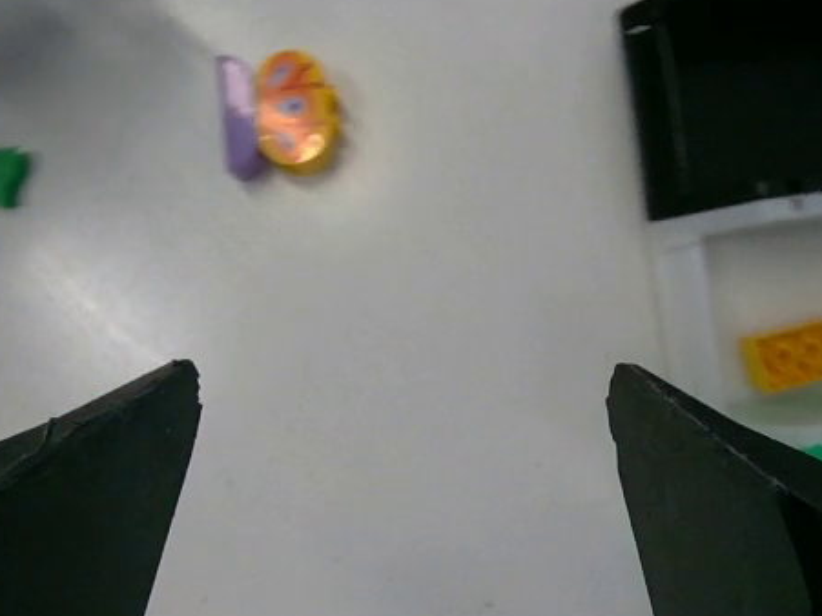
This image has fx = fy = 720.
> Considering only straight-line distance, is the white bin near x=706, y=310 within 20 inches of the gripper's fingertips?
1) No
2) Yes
2
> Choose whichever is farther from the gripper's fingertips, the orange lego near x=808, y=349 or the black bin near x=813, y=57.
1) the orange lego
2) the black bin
2
